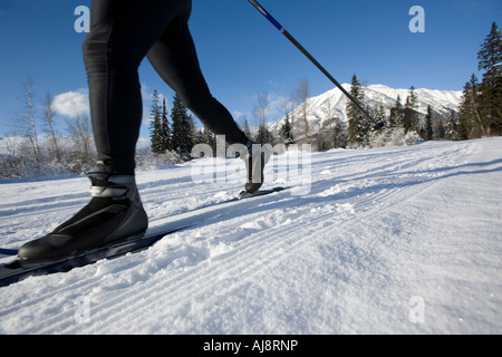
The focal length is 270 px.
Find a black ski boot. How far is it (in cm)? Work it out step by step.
Pixel: (95, 221)
Edges: (22, 260), (138, 194)
Span in the image = √((138 - 22)² + (260 - 194)²) = 133 px
Physical span ≈ 28.0 cm
Depth = focal length · physical span / span in the image = 270 · 28.0 / 133 = 56.8 cm
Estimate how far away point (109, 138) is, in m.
0.560
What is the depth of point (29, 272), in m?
0.487
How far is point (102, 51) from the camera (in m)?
0.543
